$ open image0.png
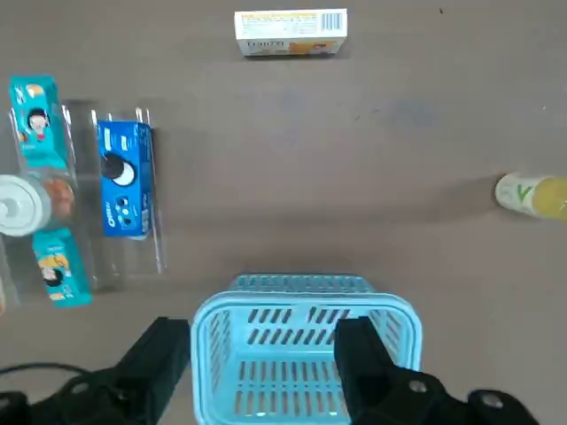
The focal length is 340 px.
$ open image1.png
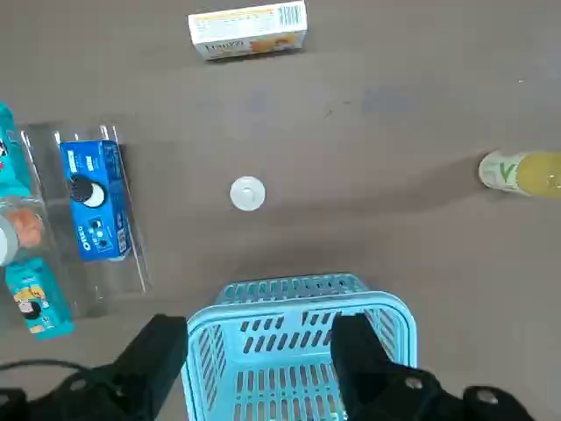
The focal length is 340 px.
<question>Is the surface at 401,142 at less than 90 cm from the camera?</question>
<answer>Yes.</answer>
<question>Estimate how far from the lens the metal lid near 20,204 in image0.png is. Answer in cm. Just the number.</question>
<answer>43.3</answer>
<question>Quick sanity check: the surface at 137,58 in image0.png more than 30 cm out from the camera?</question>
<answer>Yes.</answer>
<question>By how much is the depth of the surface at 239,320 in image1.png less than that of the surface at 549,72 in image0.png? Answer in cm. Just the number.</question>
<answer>14.1</answer>
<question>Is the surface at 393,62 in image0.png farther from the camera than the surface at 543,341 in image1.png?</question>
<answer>No.</answer>
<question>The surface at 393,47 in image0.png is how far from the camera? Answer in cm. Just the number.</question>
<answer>57.1</answer>
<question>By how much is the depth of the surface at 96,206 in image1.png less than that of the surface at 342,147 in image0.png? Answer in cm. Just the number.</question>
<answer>10.5</answer>
